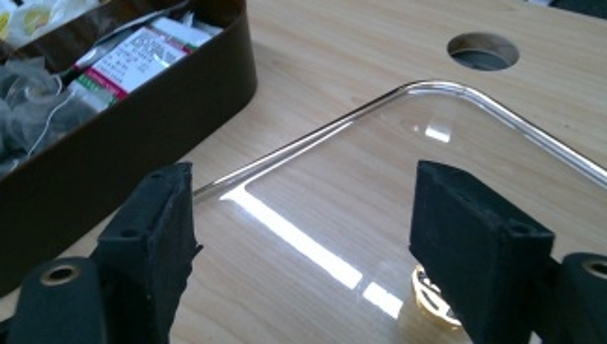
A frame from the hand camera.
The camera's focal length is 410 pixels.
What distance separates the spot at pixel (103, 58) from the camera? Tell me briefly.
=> Relative to the camera, the spot at pixel (103, 58) sits at a depth of 249 millimetres.
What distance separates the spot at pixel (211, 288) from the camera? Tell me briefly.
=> Relative to the camera, the spot at pixel (211, 288) sits at a depth of 204 millimetres.
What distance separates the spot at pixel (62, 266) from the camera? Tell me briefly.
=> Relative to the camera, the spot at pixel (62, 266) sits at a depth of 64 millimetres.
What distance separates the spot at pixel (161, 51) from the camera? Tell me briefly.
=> Relative to the camera, the spot at pixel (161, 51) sits at a depth of 248 millimetres.
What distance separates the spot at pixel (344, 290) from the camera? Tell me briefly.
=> Relative to the camera, the spot at pixel (344, 290) sits at a depth of 201 millimetres.
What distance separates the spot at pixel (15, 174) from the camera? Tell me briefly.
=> Relative to the camera, the spot at pixel (15, 174) sits at a depth of 173 millimetres.
